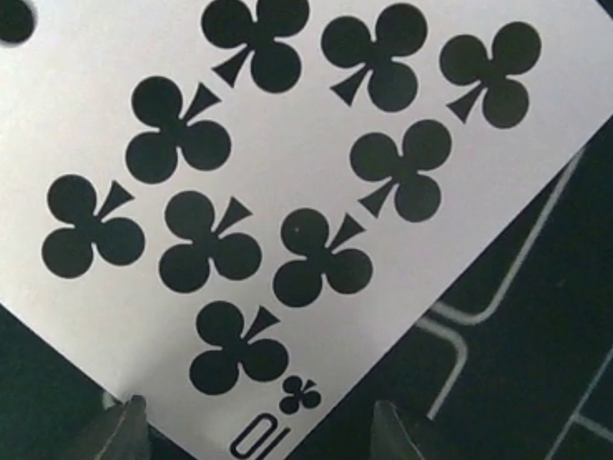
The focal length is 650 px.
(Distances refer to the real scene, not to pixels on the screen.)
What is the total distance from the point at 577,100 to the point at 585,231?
0.063 ft

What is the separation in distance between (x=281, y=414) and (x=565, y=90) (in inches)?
2.39

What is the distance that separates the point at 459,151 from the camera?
0.09 metres

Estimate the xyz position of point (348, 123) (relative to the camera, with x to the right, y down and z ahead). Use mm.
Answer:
(5, -14, 89)

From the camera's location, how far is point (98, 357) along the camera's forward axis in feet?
0.30

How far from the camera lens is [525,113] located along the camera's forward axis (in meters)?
0.09

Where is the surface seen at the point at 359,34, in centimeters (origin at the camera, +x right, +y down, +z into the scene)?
(0.7, -2.6, 8.7)

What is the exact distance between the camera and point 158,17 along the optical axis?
83mm

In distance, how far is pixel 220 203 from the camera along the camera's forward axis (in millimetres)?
89

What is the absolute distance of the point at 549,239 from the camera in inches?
3.83

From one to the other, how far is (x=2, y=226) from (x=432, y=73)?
2.46 inches

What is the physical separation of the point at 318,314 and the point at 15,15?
0.190ft

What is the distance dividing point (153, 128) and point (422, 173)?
37mm

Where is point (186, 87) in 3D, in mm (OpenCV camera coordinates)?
(-16, -19, 85)

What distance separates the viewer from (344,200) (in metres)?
0.09

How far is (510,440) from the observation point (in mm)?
103

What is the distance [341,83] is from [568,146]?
33 millimetres

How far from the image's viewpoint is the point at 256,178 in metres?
0.09
